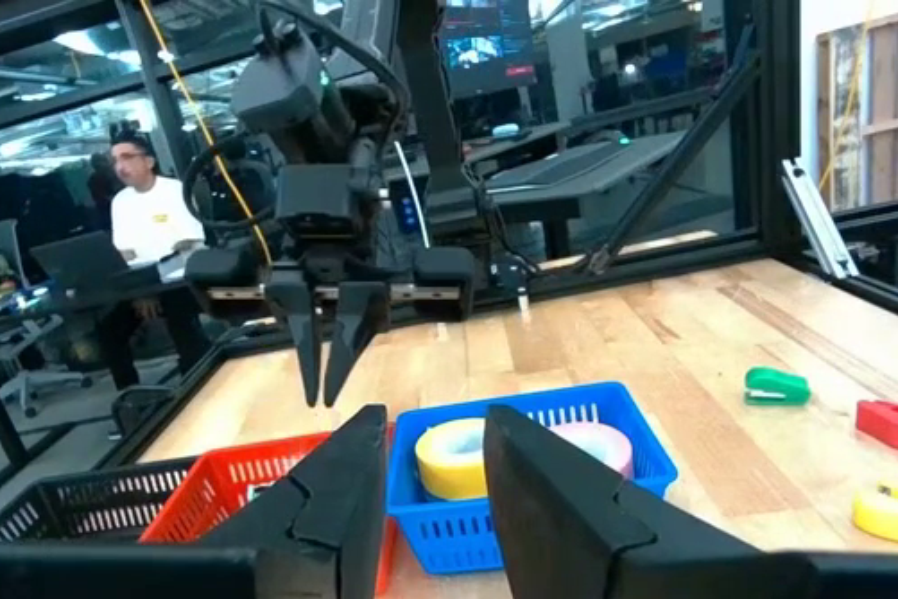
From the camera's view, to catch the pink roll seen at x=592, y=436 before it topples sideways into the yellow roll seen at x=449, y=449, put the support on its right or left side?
Left.
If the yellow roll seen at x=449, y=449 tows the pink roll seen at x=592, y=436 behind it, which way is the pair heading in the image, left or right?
Left.
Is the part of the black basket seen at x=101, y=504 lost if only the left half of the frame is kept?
No.
